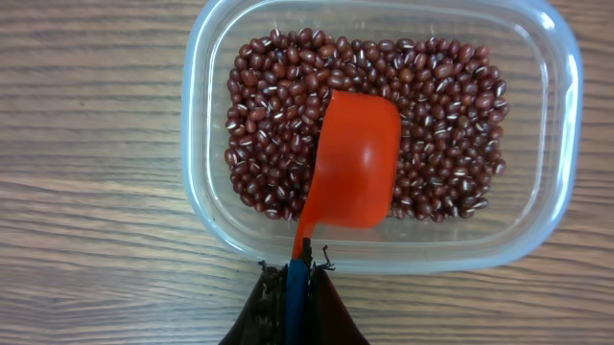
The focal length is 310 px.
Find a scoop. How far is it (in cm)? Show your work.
Pixel: (352, 181)
Endpoints: (315, 172), (391, 191)
Size in the image = √((391 - 315)² + (191 - 172)²) = 78 px
Real size ≈ 3.2 cm
Distance from the camera = focal length × real size / size in the image = 310 × 3.2 / 78 = 12.7 cm
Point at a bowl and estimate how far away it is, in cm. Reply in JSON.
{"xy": [519, 27], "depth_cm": 19.6}
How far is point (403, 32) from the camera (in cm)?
19.3
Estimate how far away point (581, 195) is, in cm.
20.9
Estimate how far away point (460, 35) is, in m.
0.196
